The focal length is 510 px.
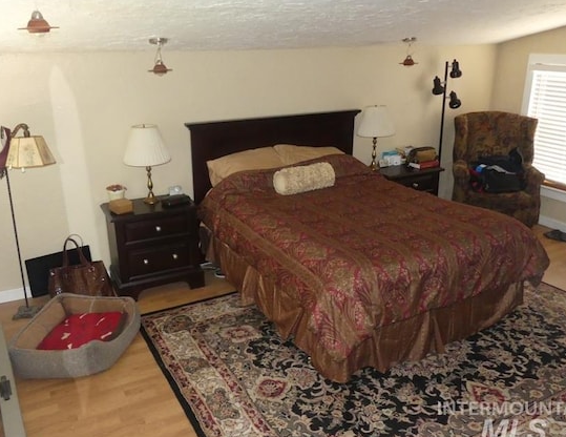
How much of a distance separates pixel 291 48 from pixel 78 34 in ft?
6.35

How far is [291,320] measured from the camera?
3.06 m

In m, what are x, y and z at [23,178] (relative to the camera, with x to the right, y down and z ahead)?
(-1.87, -0.29, 3.62)

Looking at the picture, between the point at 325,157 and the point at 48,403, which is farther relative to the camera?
the point at 325,157

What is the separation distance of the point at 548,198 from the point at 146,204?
3944mm

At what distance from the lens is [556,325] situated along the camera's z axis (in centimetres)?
346

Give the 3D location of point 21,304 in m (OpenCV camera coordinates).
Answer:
(-1.95, 0.64, 3.74)

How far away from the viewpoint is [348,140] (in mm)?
4854

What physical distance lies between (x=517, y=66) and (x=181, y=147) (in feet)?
11.7

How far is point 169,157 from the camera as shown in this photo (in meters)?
3.76

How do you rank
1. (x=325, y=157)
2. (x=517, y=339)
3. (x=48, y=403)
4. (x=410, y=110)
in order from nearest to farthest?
(x=48, y=403)
(x=517, y=339)
(x=325, y=157)
(x=410, y=110)

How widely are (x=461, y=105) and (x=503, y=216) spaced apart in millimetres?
2478

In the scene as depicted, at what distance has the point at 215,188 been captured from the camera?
156 inches

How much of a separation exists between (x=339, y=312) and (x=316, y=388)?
485 mm

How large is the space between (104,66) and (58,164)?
0.79 metres

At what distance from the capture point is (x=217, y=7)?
259 cm

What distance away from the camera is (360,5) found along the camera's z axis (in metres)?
2.95

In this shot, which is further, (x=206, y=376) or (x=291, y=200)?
(x=291, y=200)

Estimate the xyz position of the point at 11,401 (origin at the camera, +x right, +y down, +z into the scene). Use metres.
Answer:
(-1.36, 0.92, 2.50)

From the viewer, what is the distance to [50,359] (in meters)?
2.79

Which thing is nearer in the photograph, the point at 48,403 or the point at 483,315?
the point at 48,403

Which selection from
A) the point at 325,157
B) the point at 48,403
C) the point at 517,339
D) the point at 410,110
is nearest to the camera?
the point at 48,403

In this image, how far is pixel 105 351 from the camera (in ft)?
9.51
